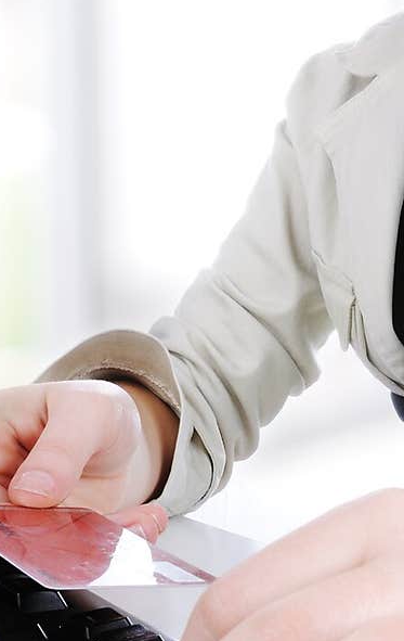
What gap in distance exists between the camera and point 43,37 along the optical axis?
2.02 meters

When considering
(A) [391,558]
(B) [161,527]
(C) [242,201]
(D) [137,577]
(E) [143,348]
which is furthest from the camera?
(C) [242,201]

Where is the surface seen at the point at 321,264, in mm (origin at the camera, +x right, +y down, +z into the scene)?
(97, -46, 1012)

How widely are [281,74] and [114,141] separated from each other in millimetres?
385

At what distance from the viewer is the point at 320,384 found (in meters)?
2.58

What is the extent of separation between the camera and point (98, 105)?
6.91 feet

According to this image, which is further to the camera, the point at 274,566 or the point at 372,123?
the point at 372,123

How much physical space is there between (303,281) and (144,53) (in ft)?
3.80

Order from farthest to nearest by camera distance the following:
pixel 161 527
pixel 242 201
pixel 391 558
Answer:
pixel 242 201, pixel 161 527, pixel 391 558

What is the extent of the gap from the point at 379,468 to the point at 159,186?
68cm

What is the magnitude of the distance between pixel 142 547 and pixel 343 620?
8.0 inches

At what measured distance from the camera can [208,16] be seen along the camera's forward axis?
2210mm

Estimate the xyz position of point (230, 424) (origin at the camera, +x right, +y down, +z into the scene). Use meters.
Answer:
(0.02, 0.08, 1.02)

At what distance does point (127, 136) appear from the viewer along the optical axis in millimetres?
2152

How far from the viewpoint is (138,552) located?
56 centimetres

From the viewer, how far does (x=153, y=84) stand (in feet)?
7.11

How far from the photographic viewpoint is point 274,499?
1935 millimetres

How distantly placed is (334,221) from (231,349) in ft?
0.45

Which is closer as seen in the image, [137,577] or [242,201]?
[137,577]

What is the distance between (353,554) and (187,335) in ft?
2.07

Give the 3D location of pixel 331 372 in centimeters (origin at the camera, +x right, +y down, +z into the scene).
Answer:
(28, 11, 263)

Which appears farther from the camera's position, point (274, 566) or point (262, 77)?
point (262, 77)

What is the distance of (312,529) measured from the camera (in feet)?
1.35
